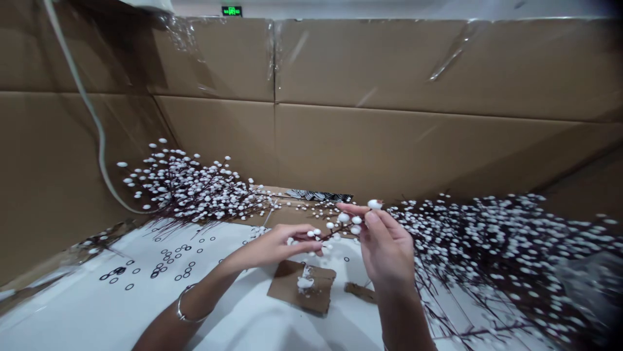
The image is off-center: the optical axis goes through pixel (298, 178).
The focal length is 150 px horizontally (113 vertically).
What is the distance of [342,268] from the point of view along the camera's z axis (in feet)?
1.30

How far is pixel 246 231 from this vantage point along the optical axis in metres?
0.48

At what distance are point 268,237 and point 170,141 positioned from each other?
0.54m

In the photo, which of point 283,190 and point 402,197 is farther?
point 283,190

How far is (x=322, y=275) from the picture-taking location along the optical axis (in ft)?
1.17

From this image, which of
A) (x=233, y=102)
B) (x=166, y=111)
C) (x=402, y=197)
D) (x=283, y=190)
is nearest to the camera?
(x=233, y=102)

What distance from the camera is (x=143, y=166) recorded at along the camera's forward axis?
0.44m

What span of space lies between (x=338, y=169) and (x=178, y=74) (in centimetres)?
52.7

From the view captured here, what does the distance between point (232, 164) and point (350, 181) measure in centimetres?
41.7

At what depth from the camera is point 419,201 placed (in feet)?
1.80

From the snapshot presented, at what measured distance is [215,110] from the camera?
1.391 feet

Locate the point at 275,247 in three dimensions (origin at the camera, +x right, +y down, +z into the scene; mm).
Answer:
(-32, 128, 214)

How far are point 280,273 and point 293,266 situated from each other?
37mm

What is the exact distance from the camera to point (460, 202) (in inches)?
20.13

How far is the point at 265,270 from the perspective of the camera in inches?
14.81

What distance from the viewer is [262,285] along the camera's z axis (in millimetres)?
353

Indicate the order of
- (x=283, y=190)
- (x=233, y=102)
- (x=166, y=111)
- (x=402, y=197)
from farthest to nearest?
(x=283, y=190) → (x=402, y=197) → (x=166, y=111) → (x=233, y=102)

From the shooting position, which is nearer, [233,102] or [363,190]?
[233,102]

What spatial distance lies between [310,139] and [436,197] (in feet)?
1.67

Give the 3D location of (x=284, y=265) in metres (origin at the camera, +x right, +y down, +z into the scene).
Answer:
(-0.035, 0.293, 0.388)

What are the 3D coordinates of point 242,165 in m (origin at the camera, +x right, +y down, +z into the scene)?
(-0.194, -0.060, 0.539)

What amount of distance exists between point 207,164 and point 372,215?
0.59 metres
